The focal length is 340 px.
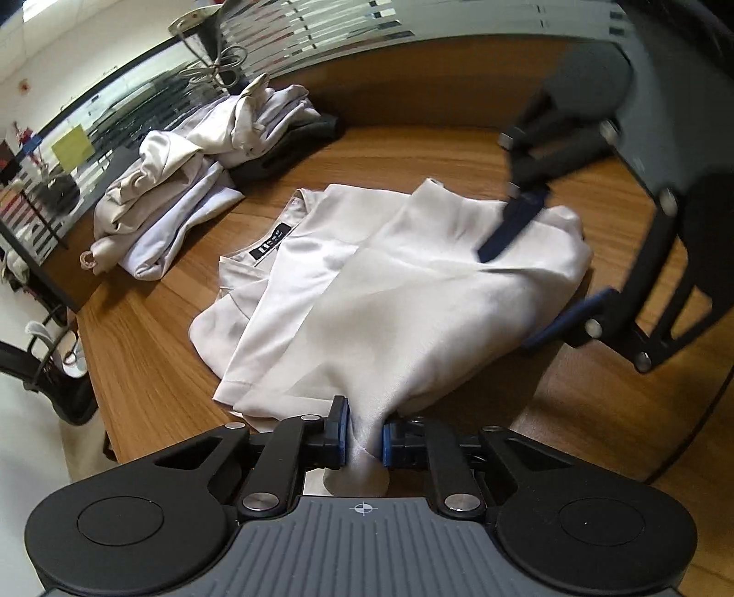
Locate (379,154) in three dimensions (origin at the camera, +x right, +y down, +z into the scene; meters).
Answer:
(0.019, -0.208, 0.401)

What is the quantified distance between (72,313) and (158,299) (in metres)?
0.300

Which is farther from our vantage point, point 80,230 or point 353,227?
point 80,230

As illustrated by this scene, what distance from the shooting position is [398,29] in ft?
1.021

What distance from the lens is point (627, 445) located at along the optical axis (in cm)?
13.3

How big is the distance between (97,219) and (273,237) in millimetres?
316

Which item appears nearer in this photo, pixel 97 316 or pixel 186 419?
pixel 186 419

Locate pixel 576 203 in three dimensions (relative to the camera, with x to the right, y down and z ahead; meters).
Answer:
(0.188, -0.102, 0.250)

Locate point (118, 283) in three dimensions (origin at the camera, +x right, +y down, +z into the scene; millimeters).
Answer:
(-399, -57, 454)

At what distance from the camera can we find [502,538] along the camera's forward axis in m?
0.046

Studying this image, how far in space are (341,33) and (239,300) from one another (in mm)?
414

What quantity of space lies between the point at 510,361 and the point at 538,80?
312 mm

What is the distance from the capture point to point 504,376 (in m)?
0.184

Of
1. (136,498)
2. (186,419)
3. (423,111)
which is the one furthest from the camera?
(423,111)

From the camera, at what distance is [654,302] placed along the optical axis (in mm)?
170

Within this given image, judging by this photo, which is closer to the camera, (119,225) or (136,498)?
(136,498)

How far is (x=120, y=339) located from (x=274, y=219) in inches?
9.77

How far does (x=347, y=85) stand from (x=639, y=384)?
49.3 centimetres

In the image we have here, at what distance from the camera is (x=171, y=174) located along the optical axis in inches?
15.43

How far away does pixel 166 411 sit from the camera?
25.4cm

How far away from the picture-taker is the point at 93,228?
43.5 cm

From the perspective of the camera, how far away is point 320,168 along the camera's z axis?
427 millimetres

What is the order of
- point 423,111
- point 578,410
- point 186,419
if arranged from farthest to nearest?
point 423,111 > point 186,419 > point 578,410
